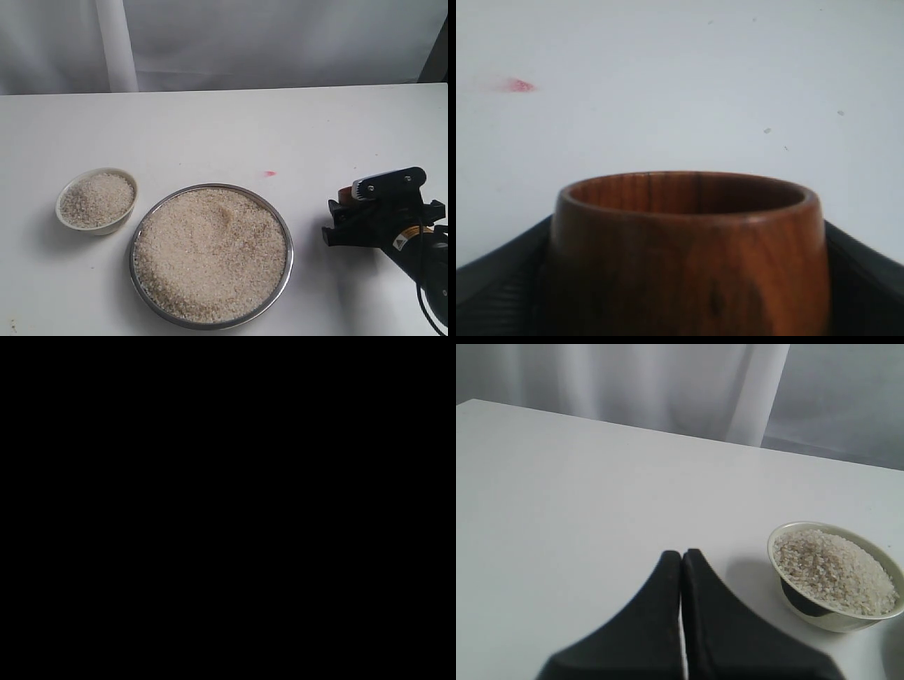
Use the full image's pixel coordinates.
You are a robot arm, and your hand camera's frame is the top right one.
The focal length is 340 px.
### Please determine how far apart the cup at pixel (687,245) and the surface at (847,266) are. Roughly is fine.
Around 4 centimeters

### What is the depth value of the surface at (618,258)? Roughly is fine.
Around 7 centimeters

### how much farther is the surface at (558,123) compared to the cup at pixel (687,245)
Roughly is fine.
Around 14 centimeters

